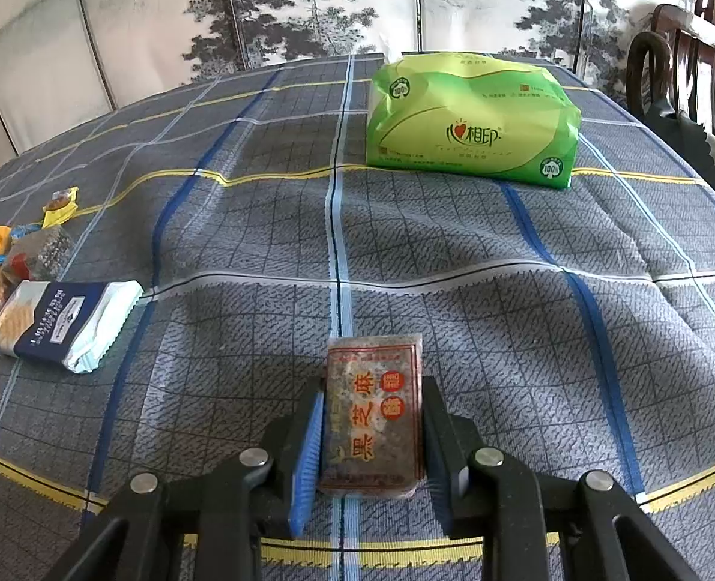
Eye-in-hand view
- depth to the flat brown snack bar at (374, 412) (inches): 4.1
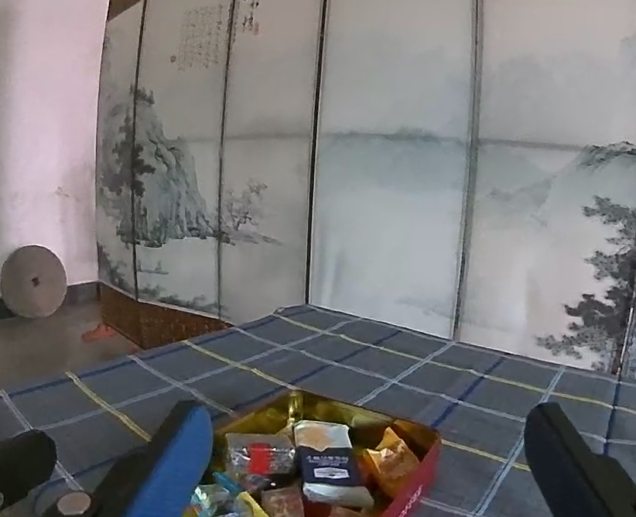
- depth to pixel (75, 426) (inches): 18.3
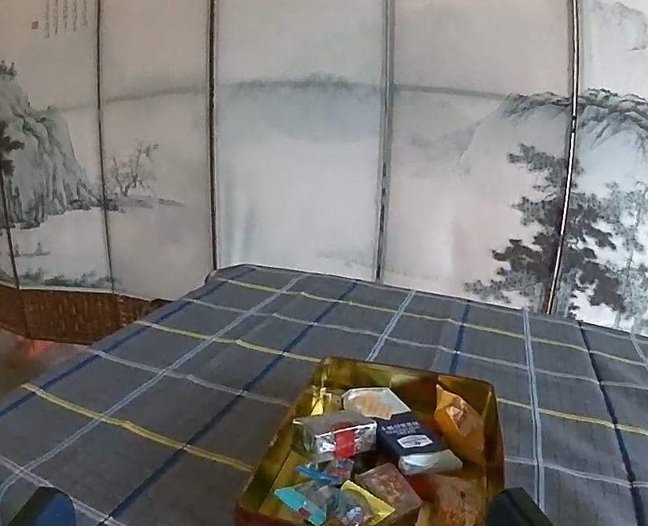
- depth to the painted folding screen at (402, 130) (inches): 49.7
